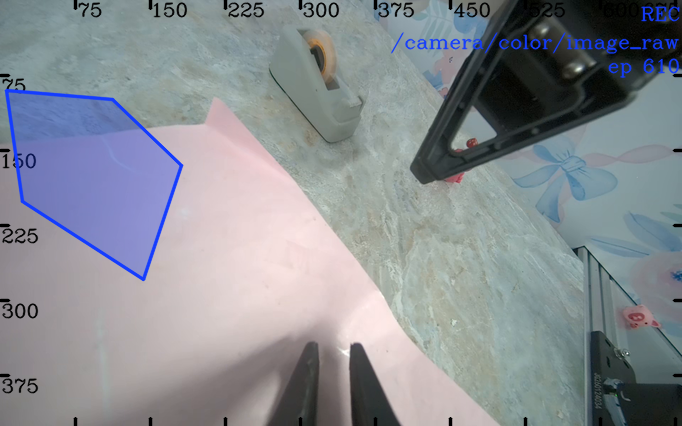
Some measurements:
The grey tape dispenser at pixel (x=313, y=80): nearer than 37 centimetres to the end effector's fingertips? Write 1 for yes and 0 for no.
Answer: 1
